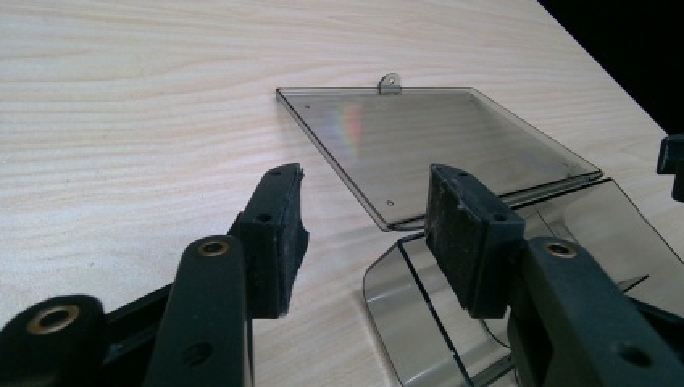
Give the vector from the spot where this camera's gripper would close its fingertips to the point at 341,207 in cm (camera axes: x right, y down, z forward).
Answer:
(-1.0, 0.5, 8.0)

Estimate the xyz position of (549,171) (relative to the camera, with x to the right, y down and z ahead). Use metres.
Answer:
(0.133, -0.014, 0.223)

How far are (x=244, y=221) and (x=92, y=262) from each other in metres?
0.096

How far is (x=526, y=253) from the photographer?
0.072 metres

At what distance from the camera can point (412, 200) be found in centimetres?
21.3

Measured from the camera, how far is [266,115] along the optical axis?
0.207 m

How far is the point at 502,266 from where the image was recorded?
78 millimetres

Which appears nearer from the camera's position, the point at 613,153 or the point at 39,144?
the point at 39,144

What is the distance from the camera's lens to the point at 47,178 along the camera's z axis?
144 millimetres

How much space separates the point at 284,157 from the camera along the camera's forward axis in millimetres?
195

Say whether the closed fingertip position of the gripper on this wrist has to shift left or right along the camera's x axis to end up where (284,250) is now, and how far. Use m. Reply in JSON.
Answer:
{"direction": "left", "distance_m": 0.023}

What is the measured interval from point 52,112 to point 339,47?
189 mm

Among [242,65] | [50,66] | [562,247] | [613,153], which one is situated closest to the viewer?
[562,247]

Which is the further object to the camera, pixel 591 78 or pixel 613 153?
pixel 591 78

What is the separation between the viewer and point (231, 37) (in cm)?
23.2

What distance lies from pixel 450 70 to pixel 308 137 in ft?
0.626

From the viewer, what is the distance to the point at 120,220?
14.6 centimetres

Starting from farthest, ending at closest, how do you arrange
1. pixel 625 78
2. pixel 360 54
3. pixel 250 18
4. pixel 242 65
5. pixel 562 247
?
pixel 625 78 → pixel 360 54 → pixel 250 18 → pixel 242 65 → pixel 562 247

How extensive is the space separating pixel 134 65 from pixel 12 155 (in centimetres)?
7.6

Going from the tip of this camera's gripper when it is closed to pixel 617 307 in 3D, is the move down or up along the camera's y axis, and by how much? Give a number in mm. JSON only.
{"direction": "down", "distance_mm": 16}

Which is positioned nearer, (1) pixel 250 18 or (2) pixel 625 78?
(1) pixel 250 18

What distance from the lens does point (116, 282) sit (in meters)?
0.133

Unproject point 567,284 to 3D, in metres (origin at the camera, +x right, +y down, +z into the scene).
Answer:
(0.040, 0.016, 0.061)

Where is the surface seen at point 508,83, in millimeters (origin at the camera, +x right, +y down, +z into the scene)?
(167, -111, 349)

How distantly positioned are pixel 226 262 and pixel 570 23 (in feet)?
2.302

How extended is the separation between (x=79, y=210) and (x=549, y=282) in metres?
0.165

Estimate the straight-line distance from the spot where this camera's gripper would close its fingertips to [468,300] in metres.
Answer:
0.042
